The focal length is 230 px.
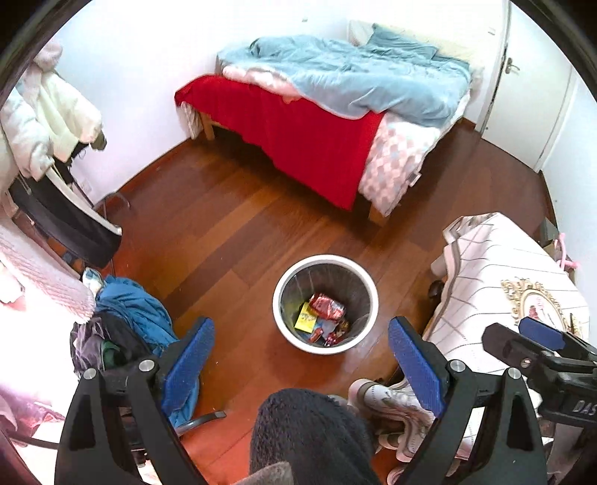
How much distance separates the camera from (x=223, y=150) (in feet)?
4.52

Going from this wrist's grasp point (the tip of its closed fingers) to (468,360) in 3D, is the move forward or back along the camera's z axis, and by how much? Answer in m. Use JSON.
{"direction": "forward", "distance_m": 0.145}

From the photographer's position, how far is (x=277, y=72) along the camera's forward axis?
701 mm

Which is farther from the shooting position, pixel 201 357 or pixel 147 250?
pixel 147 250

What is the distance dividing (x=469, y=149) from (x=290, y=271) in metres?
1.97

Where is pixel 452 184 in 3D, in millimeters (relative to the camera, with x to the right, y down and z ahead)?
(939, -425, 1147)

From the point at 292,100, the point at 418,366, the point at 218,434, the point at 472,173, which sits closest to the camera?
the point at 418,366

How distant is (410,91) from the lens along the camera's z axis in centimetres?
51.8

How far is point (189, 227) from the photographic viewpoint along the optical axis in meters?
1.02

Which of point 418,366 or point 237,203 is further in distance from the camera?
point 237,203

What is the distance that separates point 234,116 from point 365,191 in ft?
2.60

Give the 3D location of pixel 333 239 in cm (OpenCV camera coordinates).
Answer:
(13.5, -5.9, 94.8)

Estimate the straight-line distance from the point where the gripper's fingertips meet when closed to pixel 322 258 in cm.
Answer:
45.6

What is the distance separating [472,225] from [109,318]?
3.664 ft

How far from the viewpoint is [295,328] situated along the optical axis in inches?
26.34

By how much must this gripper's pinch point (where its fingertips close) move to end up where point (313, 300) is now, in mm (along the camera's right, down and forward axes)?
(40, 106, 543)

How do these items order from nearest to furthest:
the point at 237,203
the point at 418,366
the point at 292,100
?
the point at 418,366 → the point at 292,100 → the point at 237,203

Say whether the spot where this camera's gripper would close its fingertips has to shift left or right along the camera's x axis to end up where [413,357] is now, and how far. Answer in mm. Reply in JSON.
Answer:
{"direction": "right", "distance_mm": 51}

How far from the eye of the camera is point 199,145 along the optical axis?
1.46 m

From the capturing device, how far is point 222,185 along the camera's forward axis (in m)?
1.17

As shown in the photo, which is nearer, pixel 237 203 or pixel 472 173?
pixel 237 203

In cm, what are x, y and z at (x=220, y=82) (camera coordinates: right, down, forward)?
(-45.2, -96.9, 96.9)

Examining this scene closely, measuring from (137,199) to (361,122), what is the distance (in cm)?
137.4

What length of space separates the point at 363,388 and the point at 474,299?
0.948ft

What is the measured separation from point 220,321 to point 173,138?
138.9 cm

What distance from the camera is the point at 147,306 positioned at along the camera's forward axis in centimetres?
60.4

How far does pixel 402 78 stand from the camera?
522 mm
